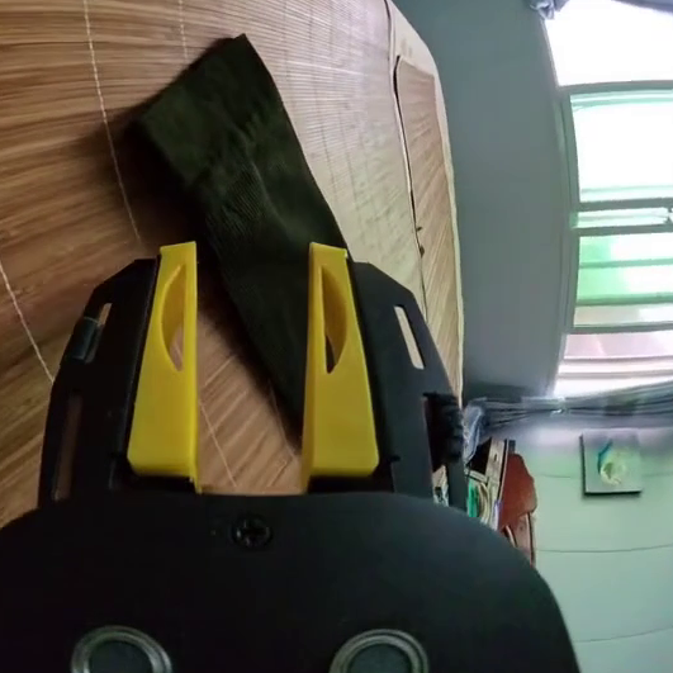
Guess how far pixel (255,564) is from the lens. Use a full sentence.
The distance from the camera to pixel (255,564) is 4.9 centimetres.
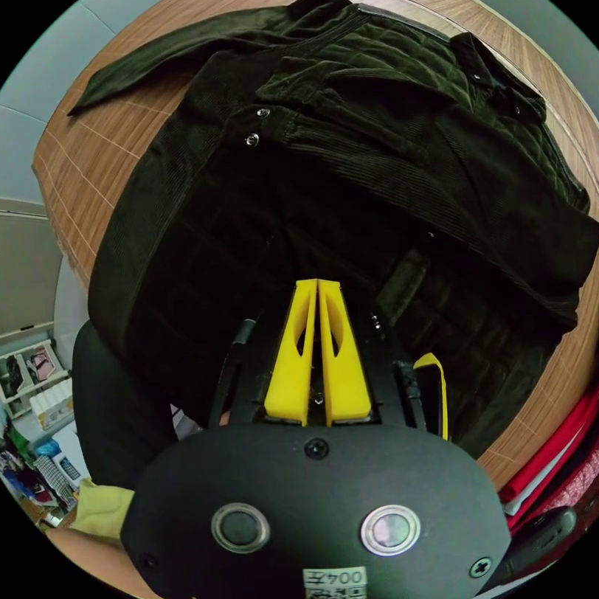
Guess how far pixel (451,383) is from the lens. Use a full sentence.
The distance from the camera to pixel (451,383) is 18.3 centimetres.
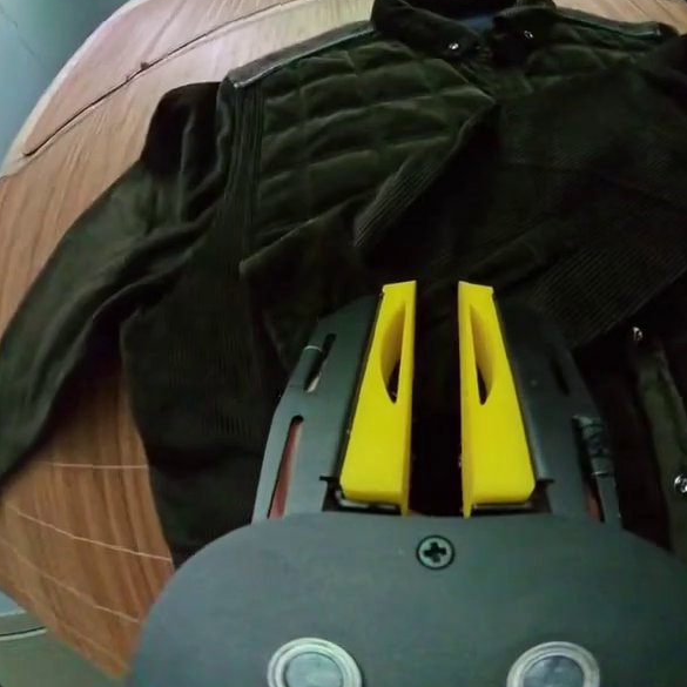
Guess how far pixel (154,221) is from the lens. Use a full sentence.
The distance from the camera to pixel (154,221) is 26.9 centimetres.
